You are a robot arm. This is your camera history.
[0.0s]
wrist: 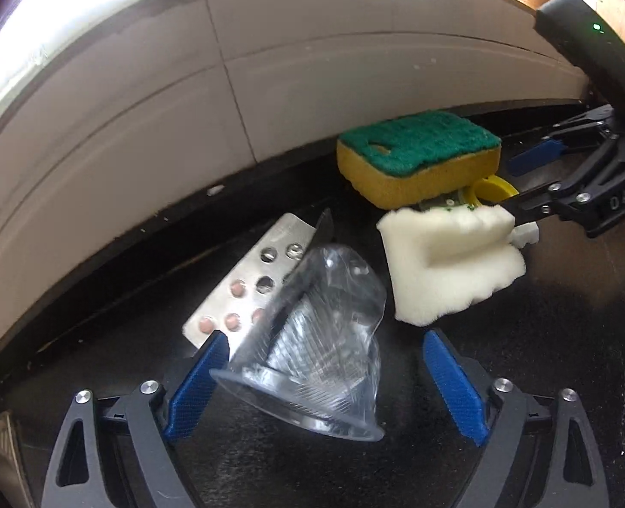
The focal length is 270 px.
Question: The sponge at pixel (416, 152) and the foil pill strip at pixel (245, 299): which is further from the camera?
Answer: foil pill strip

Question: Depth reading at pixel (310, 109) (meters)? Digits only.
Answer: 0.154

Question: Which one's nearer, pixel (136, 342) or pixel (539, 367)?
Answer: pixel (539, 367)

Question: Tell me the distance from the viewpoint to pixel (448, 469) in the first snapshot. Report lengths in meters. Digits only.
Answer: 0.083

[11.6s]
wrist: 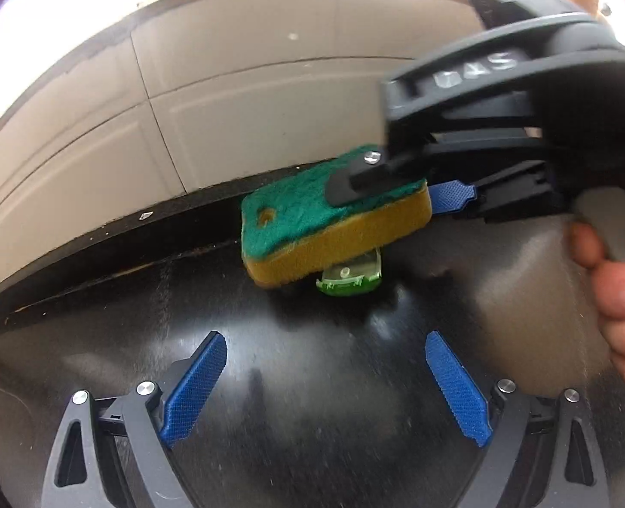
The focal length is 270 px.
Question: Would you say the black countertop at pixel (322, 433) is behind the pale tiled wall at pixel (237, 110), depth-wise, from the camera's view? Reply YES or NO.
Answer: NO

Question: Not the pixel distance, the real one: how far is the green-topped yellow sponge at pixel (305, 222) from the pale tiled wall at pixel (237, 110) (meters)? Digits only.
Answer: 0.084

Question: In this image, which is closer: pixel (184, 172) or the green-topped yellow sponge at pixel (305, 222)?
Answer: green-topped yellow sponge at pixel (305, 222)

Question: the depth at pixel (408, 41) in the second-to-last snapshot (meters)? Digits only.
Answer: 0.131

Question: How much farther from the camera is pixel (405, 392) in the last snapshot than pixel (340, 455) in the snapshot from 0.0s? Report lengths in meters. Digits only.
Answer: 0.021

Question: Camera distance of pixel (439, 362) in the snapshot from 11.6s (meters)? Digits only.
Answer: 0.093

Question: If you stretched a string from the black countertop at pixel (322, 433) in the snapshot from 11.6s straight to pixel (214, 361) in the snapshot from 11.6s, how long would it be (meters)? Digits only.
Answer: 0.065

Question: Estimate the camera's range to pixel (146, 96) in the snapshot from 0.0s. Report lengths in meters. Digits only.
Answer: 0.102

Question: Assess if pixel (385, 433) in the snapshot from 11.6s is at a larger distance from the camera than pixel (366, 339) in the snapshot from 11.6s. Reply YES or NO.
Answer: NO

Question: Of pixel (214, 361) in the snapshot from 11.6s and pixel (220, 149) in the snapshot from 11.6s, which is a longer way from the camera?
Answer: pixel (220, 149) in the snapshot from 11.6s

